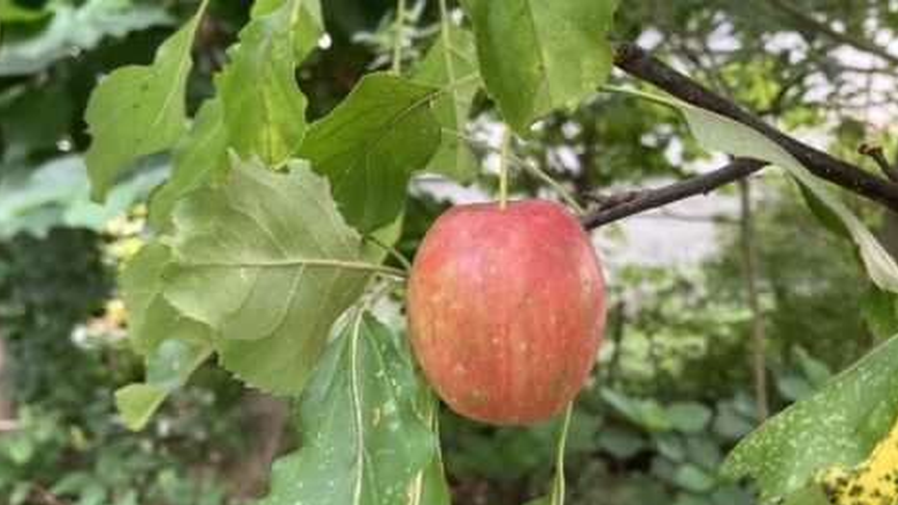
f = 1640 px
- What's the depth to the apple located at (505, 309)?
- 48.3 centimetres.
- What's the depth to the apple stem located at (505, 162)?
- 50.6 centimetres.
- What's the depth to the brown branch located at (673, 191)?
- 52.3 centimetres.
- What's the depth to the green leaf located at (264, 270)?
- 49.4 centimetres.
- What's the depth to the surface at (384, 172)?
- 54.1 centimetres.
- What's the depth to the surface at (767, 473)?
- 51.0 centimetres.
